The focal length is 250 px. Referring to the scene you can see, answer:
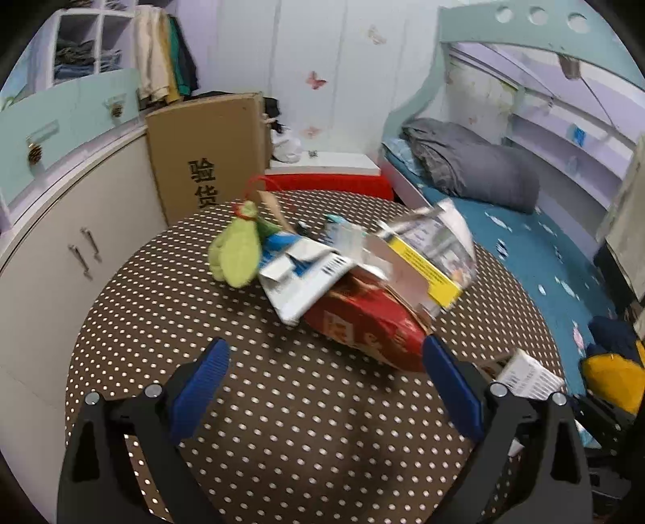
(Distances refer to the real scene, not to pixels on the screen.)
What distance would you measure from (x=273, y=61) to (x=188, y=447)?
1.66m

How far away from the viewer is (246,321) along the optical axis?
0.698 feet

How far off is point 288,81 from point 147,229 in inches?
45.46

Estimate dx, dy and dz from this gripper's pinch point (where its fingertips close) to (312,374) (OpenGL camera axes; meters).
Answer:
(-0.009, -0.048, -0.052)

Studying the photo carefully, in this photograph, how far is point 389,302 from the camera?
185mm

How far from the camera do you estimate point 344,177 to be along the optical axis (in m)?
1.33

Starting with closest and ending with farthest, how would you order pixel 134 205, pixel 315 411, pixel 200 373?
pixel 200 373 < pixel 315 411 < pixel 134 205

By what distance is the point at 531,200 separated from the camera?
3.704 ft

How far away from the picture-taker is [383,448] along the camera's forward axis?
0.14 metres

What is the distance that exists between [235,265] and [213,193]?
876 millimetres

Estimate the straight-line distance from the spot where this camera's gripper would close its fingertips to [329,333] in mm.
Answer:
61

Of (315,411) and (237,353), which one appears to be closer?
(315,411)

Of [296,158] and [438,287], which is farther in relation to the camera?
[296,158]

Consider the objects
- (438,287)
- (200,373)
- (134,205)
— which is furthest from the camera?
(134,205)

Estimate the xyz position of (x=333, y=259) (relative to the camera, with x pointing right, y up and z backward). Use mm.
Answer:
(5, 6, -156)

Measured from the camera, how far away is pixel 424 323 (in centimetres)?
19.0

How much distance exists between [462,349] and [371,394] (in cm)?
10.4

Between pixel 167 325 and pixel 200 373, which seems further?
pixel 167 325

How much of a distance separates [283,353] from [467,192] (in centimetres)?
128.0

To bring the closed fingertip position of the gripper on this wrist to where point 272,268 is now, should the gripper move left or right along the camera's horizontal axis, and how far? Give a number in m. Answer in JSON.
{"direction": "left", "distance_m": 0.039}

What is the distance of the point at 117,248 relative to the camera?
0.60 meters

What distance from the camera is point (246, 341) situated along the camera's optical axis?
19.7 centimetres

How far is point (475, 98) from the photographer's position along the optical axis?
4.221ft

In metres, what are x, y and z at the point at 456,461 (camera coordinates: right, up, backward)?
(0.102, -0.149, -0.128)

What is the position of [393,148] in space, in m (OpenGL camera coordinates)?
(0.451, 0.788, -1.449)

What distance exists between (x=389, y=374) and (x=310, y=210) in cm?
25.3

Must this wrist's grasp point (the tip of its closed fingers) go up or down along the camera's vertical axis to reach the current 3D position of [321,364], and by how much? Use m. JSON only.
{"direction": "down", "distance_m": 0.042}
